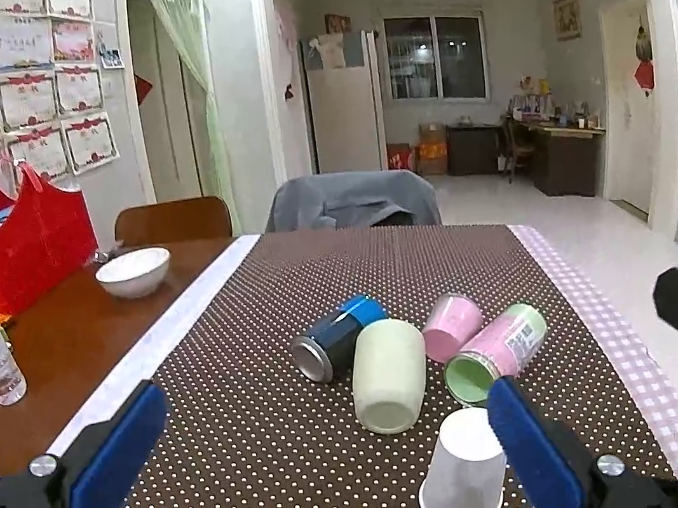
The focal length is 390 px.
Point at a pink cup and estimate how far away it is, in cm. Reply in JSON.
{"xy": [454, 323], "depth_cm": 43.6}
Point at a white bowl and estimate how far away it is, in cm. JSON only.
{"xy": [115, 277], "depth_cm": 73.8}
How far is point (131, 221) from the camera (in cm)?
118.6
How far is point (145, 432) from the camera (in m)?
0.093
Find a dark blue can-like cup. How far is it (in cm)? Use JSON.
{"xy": [323, 352], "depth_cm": 41.5}
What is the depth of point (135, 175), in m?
1.548
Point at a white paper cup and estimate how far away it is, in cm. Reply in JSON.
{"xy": [461, 492], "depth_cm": 23.7}
